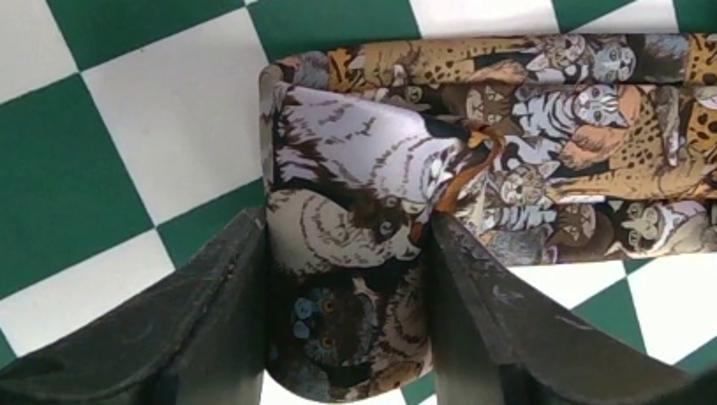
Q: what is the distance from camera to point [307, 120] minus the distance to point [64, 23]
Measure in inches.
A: -1.1 inches
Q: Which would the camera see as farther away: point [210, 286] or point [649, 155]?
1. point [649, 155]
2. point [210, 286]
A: 1
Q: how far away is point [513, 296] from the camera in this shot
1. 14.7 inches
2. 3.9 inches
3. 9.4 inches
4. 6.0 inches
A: 2
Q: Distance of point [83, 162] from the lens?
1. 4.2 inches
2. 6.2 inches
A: 2
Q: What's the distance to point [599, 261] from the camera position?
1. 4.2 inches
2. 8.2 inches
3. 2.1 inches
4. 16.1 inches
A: 2
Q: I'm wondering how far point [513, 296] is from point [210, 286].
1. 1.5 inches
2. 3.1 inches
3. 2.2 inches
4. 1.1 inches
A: 1
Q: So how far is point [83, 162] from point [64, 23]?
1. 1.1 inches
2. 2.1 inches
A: 1
